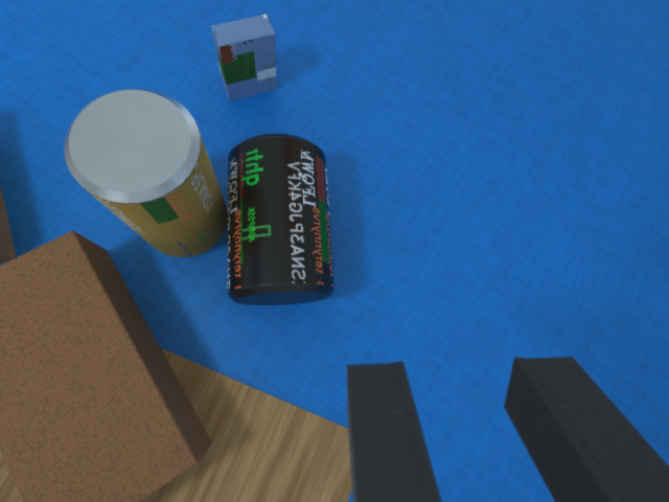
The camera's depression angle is 73°.
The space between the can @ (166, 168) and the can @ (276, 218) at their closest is 0.4 centimetres.
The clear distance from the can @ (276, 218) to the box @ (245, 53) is 7.4 centimetres.
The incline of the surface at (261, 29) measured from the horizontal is 1°.
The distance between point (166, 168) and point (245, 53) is 15.4 centimetres.
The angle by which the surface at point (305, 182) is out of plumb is 61°.
